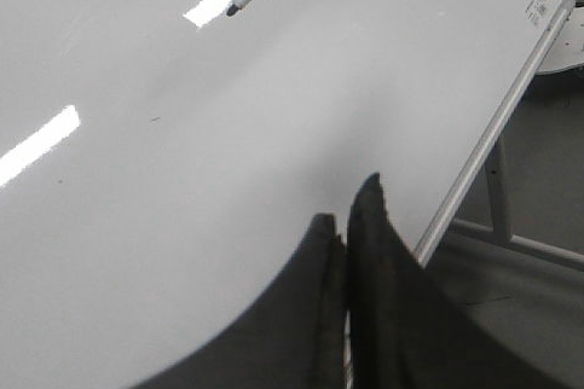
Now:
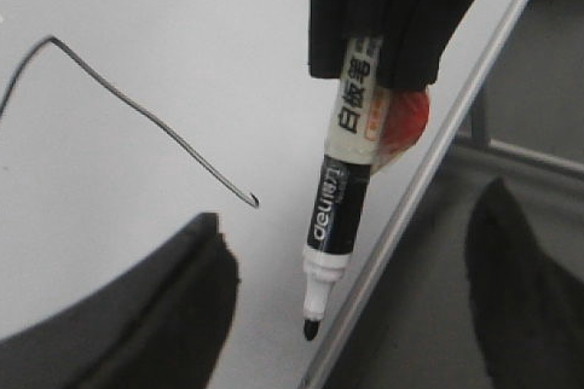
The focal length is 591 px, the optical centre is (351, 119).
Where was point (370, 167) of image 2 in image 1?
moved
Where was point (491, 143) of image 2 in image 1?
[512, 238]
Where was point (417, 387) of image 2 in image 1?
out of view
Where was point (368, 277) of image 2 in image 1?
hidden
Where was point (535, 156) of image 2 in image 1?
[556, 251]
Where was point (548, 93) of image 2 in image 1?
[568, 190]
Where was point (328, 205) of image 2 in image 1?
moved
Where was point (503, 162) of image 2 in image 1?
[525, 258]
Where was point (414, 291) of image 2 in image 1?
out of view
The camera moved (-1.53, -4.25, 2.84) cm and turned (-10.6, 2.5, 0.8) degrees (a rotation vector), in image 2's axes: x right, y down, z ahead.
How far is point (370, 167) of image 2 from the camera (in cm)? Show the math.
Match in image 1: it moved, so can't triangulate
Estimated depth ≈ 16.7 cm
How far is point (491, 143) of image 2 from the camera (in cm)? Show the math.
Match in image 1: (512, 238)
Lens distortion: small
Without the rotation = (512, 238) rotated by (10.6, -2.5, -0.8) degrees = (483, 124)
Disparity in y = 124 - 143 = -19 px
Pixels from centre = 124 - 119 = 5 px
Depth = (focal length × move down - pixels from centre × move ahead) / disparity = (591 × (-4.25) - 5 × 2.84) / (-19) = (-2511.75 - 14.2) / (-19) = -2525.95 / (-19) = 132.9 cm
